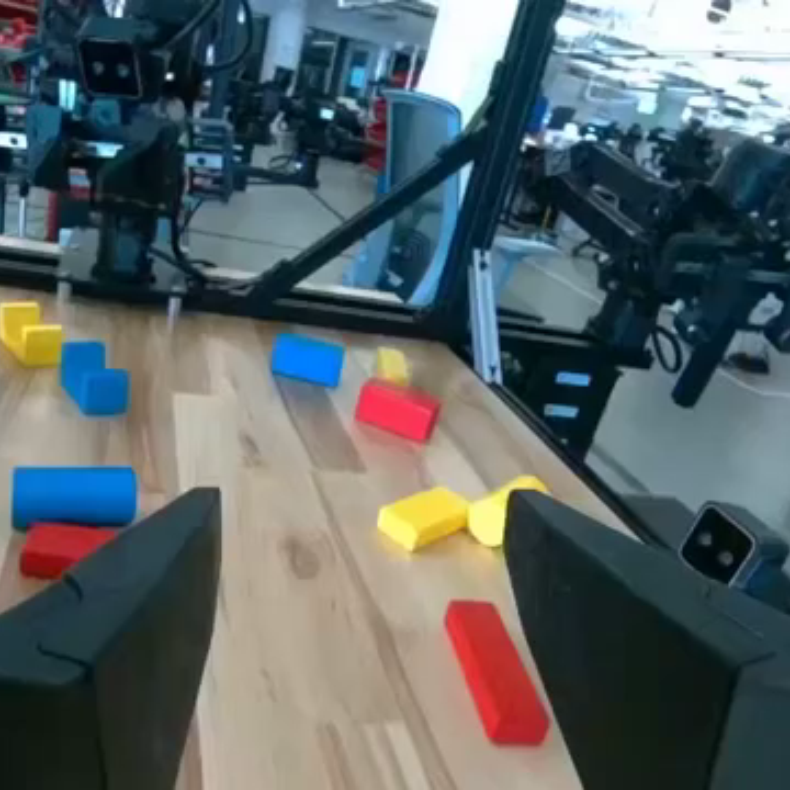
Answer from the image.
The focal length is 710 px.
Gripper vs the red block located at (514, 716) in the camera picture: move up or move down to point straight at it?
down
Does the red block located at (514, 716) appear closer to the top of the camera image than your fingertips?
no
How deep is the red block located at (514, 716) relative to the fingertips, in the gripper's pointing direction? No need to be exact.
144 mm
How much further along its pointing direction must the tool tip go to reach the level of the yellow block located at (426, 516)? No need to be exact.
290 mm
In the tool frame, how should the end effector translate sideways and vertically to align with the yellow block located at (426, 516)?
59 mm right, 160 mm down
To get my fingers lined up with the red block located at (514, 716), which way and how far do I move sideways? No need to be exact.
76 mm right
